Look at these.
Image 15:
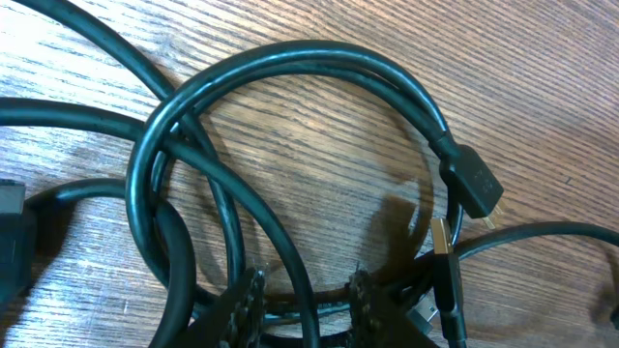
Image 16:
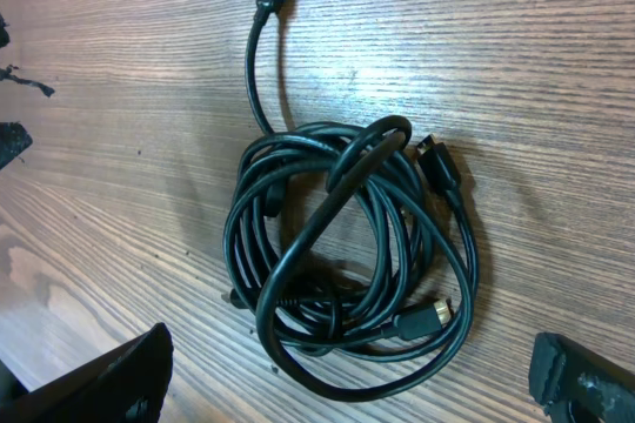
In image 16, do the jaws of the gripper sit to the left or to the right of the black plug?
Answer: Left.
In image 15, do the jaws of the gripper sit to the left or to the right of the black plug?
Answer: Right.
